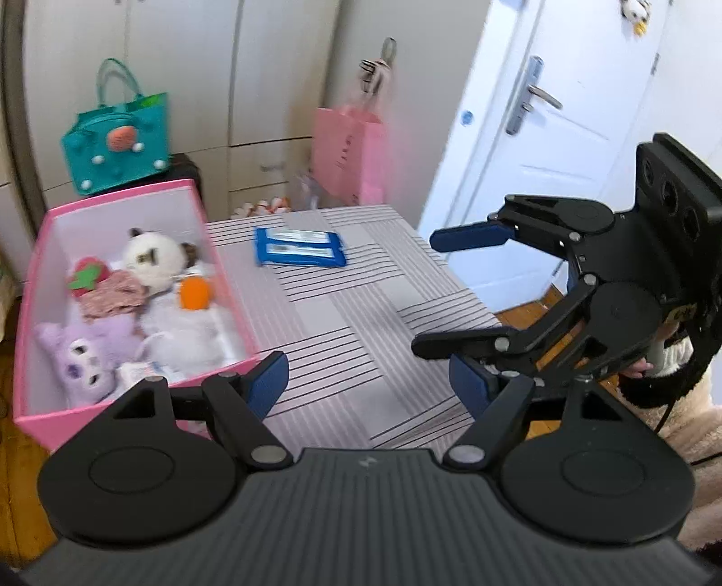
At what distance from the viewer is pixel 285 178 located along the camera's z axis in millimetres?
1289

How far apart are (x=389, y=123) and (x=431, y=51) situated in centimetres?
24.7

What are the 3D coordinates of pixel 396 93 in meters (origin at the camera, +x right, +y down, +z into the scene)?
(0.084, -0.498, 0.814)

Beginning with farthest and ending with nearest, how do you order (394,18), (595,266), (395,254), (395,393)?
(394,18) → (395,254) → (395,393) → (595,266)

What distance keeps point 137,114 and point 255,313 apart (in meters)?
0.68

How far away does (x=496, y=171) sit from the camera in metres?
0.82

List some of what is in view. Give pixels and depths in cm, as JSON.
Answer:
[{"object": "strawberry plush", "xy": [85, 280], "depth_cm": 30.6}, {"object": "white door", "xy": [563, 135], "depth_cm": 83.2}, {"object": "pink bag", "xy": [349, 153], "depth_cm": 93.4}, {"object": "purple plush", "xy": [83, 360], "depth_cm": 22.2}, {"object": "teal bag", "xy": [120, 139], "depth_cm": 62.2}, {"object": "white panda plush", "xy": [150, 257], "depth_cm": 32.6}]

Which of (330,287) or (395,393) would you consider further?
(330,287)

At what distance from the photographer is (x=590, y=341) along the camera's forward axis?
12.7cm

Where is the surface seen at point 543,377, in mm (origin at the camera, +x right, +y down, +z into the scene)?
(74, 42, 122)

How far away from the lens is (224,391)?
3.53 inches

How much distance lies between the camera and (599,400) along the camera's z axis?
72 mm

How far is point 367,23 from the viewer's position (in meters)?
0.85

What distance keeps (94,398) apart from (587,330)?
1.251 ft

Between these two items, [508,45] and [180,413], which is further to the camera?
[508,45]

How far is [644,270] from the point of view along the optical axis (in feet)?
0.46

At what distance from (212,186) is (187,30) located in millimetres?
586

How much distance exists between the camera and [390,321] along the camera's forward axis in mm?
429
